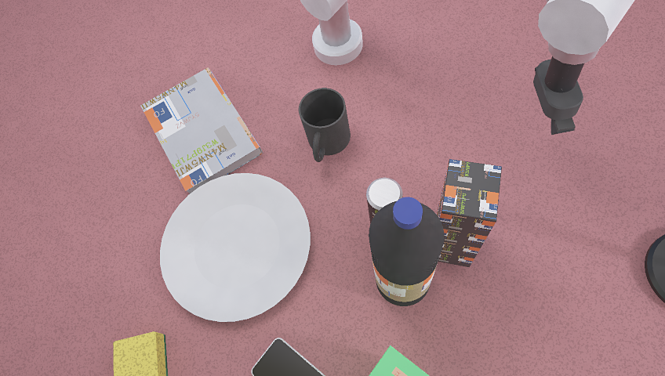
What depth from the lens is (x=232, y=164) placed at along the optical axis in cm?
86.3

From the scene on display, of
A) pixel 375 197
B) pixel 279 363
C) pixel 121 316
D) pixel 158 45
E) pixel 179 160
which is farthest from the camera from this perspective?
pixel 158 45

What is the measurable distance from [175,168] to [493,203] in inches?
22.76

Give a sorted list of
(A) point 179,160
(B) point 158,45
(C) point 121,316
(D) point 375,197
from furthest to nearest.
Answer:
(B) point 158,45 > (A) point 179,160 > (C) point 121,316 > (D) point 375,197

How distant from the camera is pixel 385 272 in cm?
57.6

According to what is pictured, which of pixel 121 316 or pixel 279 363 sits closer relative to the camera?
pixel 279 363

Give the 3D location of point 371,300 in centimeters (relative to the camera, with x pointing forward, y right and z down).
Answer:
(75.2, 6.3, 18.1)

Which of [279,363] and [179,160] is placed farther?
[179,160]

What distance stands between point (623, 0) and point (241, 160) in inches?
24.60

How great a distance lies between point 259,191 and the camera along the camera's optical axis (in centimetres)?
84.2

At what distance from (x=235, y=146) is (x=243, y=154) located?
0.02m

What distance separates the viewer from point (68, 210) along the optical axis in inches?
34.99

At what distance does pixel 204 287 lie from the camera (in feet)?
2.58

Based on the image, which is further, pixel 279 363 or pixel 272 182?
pixel 272 182

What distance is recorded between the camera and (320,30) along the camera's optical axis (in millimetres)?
948

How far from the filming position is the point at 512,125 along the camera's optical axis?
0.85m

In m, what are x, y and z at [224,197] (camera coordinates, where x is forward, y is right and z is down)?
(0.849, -0.196, 0.018)

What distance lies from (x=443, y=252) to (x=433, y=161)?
193 millimetres

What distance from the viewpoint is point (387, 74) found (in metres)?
0.93

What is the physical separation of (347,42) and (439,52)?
0.18m

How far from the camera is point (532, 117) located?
85.0cm

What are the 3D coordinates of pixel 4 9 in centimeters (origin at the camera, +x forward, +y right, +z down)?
(114.2, -80.4, -43.7)

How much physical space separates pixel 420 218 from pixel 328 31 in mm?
539
